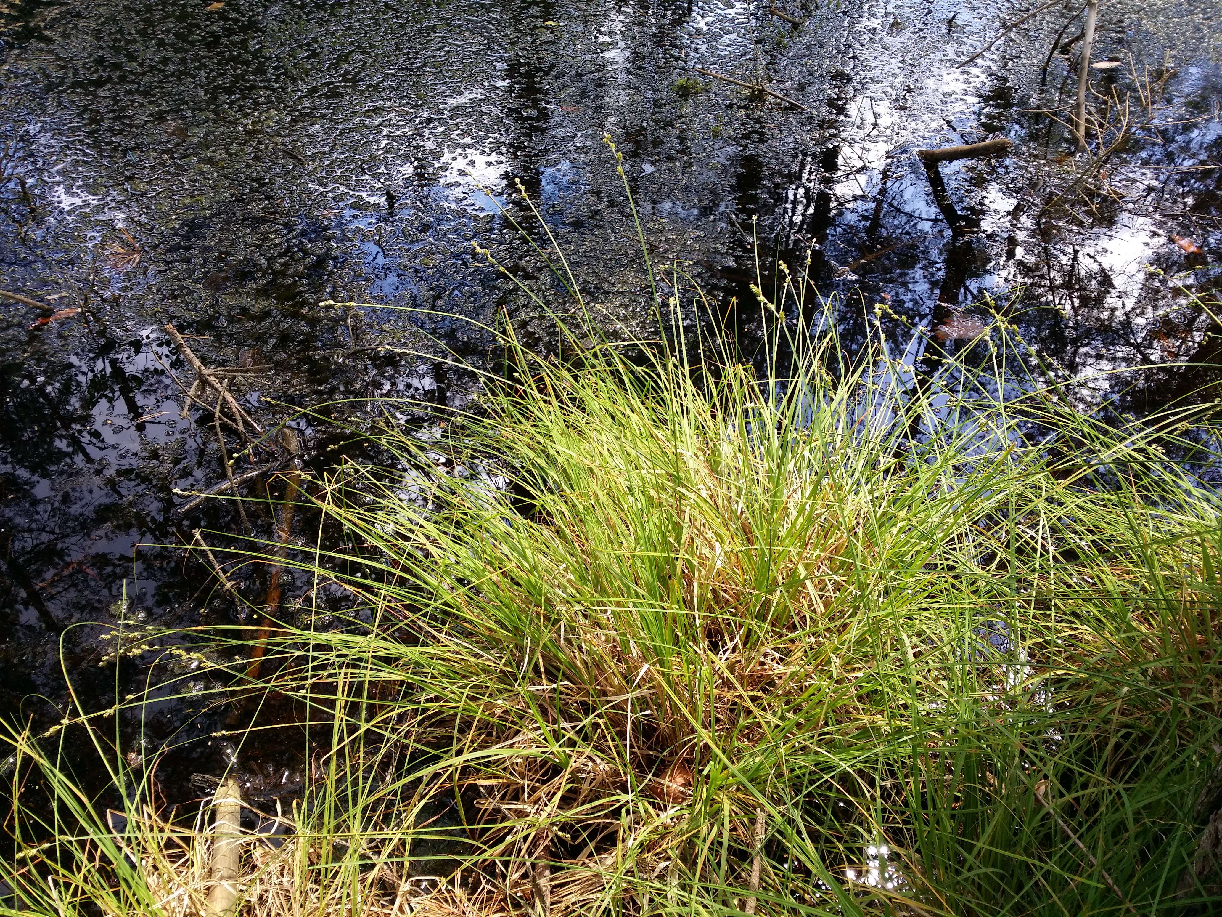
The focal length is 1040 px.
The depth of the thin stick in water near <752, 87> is 2.65 m.
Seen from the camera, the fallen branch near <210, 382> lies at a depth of 1.69 m.
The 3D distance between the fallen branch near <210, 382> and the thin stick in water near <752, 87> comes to 1.62 m.
